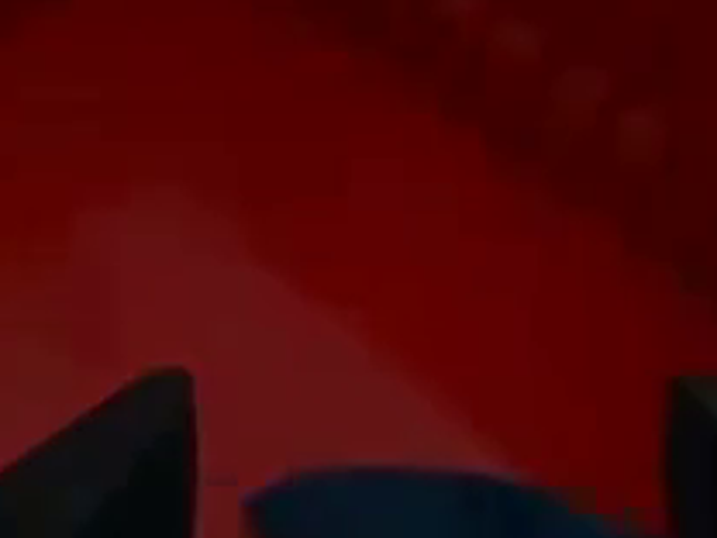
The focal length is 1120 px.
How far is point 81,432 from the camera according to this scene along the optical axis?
89mm

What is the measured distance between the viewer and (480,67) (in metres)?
0.48

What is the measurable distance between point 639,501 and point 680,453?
1.026 feet

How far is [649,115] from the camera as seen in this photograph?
44.3 cm

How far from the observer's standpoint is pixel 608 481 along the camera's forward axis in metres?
0.40

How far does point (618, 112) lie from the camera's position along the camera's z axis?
0.45 m

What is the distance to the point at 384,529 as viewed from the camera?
0.34 metres

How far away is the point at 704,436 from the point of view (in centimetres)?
9.8

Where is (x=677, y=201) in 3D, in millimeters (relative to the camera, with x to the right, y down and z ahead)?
(130, -28, 455)

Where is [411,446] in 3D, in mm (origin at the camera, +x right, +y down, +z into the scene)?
(19, 62, 396)

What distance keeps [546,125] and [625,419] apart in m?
0.13

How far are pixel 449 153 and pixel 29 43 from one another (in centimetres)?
18.7

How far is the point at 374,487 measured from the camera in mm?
348

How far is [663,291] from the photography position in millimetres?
468

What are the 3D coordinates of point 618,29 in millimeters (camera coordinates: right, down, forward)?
(101, -93, 432)
